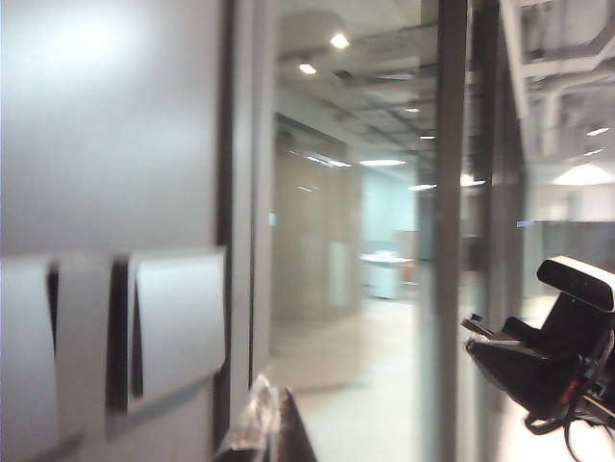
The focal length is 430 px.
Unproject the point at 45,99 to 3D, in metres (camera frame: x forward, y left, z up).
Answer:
(0.213, 0.132, 0.064)

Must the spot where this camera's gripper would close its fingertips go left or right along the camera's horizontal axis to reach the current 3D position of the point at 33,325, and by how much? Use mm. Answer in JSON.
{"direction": "left", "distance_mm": 121}

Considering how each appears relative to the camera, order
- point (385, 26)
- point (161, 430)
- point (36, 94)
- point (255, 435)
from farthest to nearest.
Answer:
point (385, 26) → point (161, 430) → point (36, 94) → point (255, 435)

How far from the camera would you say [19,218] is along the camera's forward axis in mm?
202

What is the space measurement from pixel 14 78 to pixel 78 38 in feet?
0.150

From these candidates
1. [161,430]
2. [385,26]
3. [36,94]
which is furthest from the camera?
[385,26]

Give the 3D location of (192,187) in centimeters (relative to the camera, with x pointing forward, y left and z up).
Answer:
(30.1, 8.5, 3.1)

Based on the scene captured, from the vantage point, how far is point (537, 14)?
273.3 centimetres

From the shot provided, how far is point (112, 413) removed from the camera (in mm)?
245

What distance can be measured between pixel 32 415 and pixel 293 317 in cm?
279.7

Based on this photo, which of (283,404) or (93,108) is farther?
(93,108)

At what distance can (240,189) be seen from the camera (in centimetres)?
34.2

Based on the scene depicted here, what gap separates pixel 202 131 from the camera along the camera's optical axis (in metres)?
0.310

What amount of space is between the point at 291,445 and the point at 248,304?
27.4 cm

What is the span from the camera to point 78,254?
227 mm

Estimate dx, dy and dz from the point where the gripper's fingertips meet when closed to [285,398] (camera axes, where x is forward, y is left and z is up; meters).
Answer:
(-0.005, -0.003, 0.003)

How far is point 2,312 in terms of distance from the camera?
0.626 feet

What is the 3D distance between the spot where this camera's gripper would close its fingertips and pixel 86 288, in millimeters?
174

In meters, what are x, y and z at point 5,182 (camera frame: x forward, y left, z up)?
(0.196, 0.139, 0.022)

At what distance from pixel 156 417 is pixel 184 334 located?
0.052 meters

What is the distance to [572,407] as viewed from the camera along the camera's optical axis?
33.4 cm

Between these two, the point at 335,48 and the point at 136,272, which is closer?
the point at 136,272

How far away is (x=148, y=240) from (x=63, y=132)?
0.076m

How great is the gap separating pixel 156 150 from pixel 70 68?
0.064 metres

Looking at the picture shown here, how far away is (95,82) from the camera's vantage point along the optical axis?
239mm

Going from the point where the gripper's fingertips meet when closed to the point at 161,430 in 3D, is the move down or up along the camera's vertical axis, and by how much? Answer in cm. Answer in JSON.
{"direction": "down", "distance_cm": 8.7}
